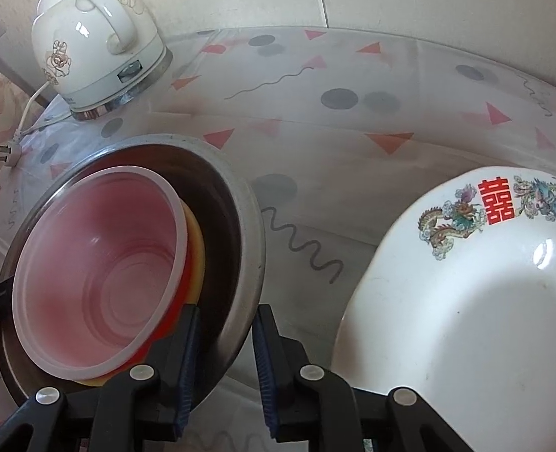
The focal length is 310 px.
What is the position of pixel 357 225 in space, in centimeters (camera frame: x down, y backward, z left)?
(0.0, -17.6, -4.6)

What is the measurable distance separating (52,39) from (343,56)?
0.300m

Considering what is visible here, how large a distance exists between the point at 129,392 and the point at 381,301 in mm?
86

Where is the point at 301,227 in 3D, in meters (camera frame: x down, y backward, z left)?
(0.001, -0.182, -0.014)

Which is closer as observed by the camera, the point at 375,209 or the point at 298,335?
the point at 298,335

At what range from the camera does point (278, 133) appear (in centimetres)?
22.5

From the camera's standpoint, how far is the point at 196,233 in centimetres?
13.2

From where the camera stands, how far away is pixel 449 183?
0.403 feet

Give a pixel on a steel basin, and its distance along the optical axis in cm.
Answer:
[238, 232], 12.9 cm

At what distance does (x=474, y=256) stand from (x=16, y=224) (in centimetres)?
37.9

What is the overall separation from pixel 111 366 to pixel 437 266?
5.32 inches

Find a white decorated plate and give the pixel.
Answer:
(500,322)

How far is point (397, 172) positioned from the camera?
190 millimetres

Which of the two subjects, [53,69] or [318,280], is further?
[53,69]

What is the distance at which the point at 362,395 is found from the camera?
75 millimetres

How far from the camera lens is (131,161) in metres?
0.171

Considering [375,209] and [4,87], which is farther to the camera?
[4,87]

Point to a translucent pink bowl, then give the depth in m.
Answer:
(101, 277), 0.167 m

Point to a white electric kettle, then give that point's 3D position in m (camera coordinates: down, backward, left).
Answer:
(96, 45), at (-0.190, -0.239, 0.177)

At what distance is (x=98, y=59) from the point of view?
251mm

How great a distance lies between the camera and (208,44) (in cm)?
33.2
